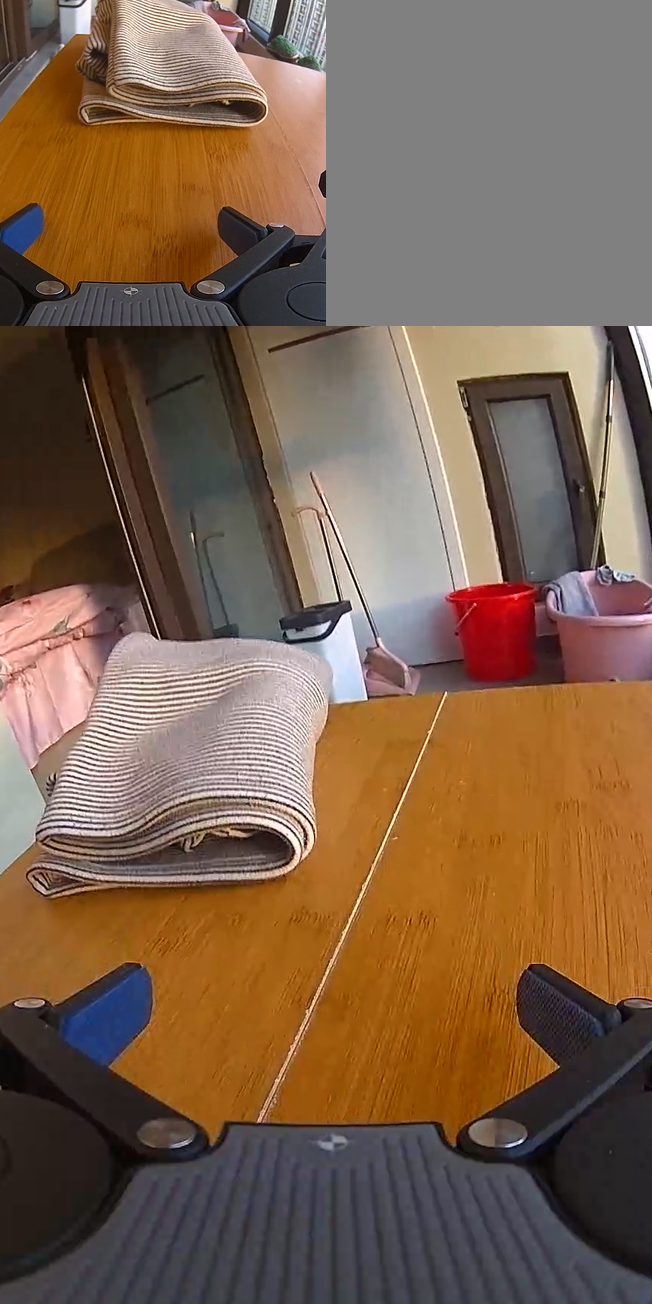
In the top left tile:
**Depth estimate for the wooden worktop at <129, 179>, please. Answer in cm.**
Roughly 19.2 cm from the viewpoint.

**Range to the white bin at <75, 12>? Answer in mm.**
I'd estimate 1439 mm.

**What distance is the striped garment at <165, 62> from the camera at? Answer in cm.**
Looks like 22.6 cm.

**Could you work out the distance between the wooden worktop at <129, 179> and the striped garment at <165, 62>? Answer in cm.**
Close to 10.8 cm.

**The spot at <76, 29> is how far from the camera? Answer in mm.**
The spot at <76, 29> sits about 1526 mm away.

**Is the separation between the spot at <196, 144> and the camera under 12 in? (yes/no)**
yes

